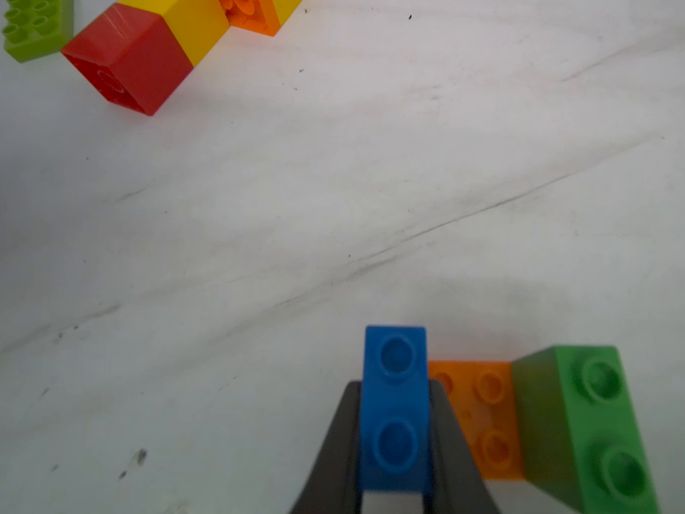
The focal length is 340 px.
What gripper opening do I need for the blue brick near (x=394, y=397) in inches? Around 0.6 in
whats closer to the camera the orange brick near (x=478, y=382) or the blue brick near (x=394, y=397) The blue brick
